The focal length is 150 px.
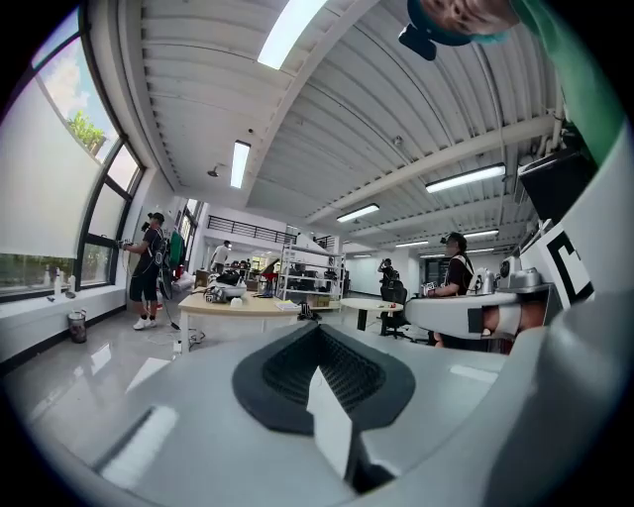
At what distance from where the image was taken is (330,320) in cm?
342.4

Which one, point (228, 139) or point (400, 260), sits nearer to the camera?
point (228, 139)

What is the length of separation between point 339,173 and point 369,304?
2.189 m

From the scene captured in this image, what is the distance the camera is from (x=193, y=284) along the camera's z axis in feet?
11.662

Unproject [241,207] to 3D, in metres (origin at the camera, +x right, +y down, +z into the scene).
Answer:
(-1.948, -1.161, 3.614)

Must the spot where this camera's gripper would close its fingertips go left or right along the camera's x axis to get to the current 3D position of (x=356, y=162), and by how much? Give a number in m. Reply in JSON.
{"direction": "right", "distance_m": 0.632}

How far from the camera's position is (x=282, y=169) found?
96.03 inches

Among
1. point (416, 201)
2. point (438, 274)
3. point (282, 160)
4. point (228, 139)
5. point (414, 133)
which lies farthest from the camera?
point (438, 274)

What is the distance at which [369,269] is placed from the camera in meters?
4.720

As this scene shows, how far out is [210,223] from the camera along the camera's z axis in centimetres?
462.9

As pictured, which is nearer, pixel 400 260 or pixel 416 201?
pixel 416 201

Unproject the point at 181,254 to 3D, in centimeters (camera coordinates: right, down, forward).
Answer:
(-364.1, 9.9, 327.2)

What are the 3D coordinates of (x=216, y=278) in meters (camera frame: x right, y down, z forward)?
(-0.896, 0.250, 1.200)

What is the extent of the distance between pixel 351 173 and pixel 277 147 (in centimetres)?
127.5

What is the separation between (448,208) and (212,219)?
7.004 metres

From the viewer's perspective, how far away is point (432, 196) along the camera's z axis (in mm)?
2495

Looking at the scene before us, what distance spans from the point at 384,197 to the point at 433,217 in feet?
4.630

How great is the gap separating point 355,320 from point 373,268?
1.864 metres

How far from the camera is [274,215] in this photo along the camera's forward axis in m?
4.175

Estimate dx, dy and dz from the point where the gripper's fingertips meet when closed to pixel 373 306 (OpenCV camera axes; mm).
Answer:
(788, 695, 1764)

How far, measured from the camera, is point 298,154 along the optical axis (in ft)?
6.748

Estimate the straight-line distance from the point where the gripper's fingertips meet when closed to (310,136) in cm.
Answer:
224.0

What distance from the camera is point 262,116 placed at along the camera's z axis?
137.7 centimetres

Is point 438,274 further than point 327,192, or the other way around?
point 438,274

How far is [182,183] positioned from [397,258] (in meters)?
6.575

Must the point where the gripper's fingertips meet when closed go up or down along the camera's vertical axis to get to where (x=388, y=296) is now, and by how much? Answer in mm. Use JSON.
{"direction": "down", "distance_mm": 727}

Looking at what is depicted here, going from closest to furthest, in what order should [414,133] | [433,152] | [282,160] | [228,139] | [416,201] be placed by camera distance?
[414,133] < [433,152] < [228,139] < [282,160] < [416,201]
